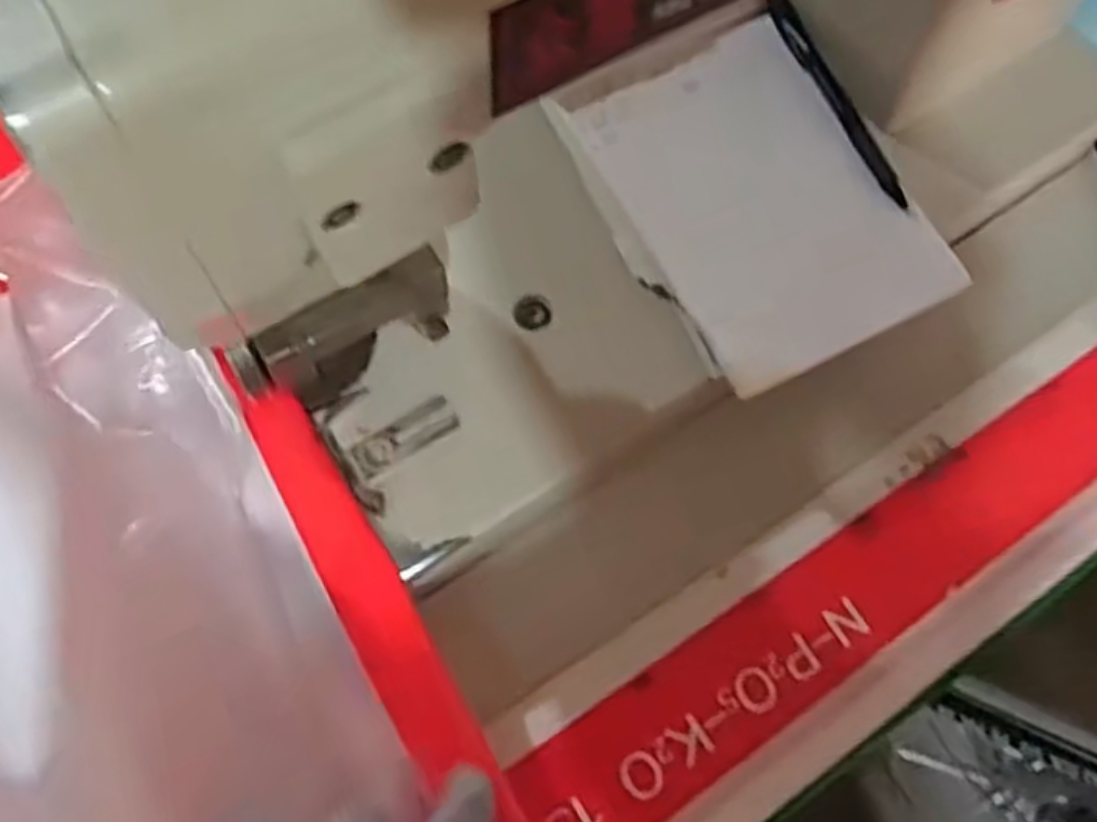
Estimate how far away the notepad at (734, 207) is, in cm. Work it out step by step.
Endpoints: (547, 104), (969, 283)
Physical size: about 21.8 cm
Size in pixels = sqrt((969 - 547)^2 + (283 - 104)^2) = 458 px
Focal length: about 980 px
Distance = focal length * physical size / size in pixels = 980 * 21.8 / 458 = 46.6 cm
